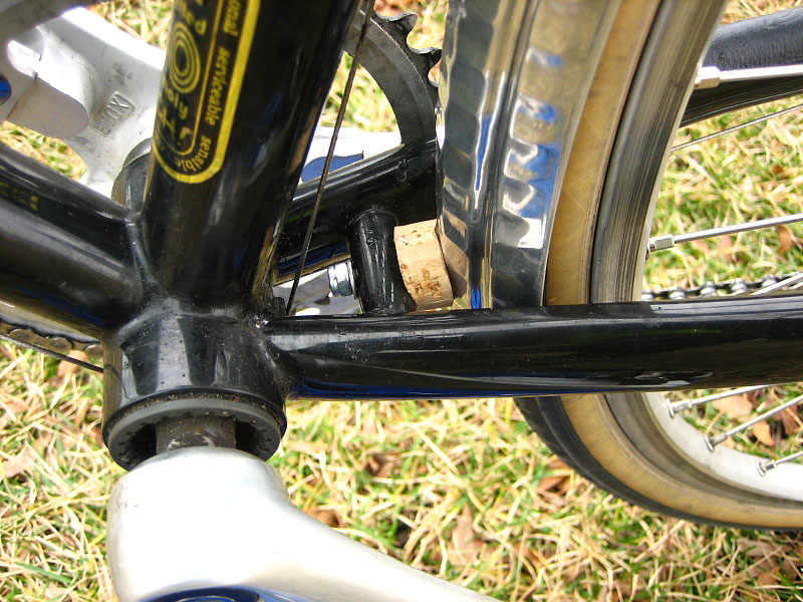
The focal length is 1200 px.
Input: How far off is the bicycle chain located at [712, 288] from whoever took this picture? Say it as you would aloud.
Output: Forty-five centimetres.
